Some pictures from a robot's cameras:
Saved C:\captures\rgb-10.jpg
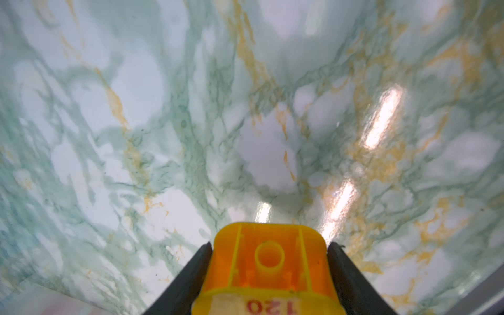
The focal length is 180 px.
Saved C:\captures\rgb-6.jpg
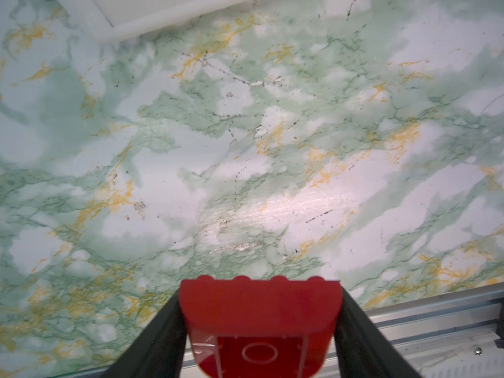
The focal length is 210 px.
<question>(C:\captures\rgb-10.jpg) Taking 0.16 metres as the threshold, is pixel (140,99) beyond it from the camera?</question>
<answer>no</answer>
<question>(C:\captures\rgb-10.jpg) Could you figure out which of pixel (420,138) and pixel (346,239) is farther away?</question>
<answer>pixel (346,239)</answer>
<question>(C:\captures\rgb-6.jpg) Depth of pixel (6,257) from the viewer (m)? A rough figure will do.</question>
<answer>about 0.20 metres</answer>
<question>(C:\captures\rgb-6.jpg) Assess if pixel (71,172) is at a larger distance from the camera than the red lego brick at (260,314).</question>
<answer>yes</answer>
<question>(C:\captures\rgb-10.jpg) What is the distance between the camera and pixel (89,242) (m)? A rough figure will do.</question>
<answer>about 0.20 metres</answer>
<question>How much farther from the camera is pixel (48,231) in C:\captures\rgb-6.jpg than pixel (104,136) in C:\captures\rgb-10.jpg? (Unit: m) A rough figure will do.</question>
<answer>0.06 metres</answer>
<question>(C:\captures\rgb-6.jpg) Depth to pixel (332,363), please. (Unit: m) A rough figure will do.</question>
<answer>about 0.26 metres</answer>
